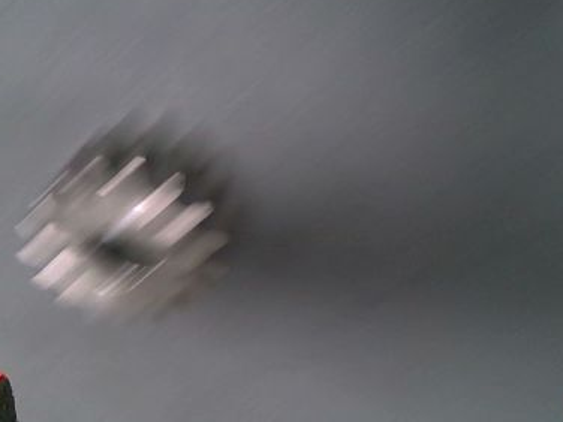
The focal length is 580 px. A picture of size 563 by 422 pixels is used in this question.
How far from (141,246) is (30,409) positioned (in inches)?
4.76

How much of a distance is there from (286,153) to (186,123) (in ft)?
0.077

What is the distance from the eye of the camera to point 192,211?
0.405 ft

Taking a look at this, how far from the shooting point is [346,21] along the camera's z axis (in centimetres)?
11.5

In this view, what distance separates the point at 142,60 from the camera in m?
0.124

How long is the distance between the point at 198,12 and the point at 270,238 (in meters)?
0.056

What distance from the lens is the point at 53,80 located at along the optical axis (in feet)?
0.424

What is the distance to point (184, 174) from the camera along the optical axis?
0.454 ft

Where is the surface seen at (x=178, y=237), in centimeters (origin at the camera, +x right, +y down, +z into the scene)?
(-2.1, 0.6, 11.9)

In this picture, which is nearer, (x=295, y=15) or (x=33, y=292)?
(x=295, y=15)

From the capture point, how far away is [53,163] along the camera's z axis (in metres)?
0.141

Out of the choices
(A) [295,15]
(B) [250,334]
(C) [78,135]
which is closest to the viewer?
(A) [295,15]

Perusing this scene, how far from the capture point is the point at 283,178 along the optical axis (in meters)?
0.136

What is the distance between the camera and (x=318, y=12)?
115 mm

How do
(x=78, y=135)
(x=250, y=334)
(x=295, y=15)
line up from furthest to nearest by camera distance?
(x=250, y=334) > (x=78, y=135) > (x=295, y=15)

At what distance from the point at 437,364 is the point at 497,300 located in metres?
0.027

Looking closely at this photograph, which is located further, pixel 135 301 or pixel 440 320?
pixel 440 320

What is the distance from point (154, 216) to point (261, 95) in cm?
3.4

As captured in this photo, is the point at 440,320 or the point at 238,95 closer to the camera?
the point at 238,95

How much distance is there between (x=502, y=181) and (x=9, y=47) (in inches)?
4.40

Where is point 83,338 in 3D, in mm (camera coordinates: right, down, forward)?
(-63, 41, 177)

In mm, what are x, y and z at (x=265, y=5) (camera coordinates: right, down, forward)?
(-3, -40, 115)

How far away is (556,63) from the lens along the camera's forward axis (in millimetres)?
114
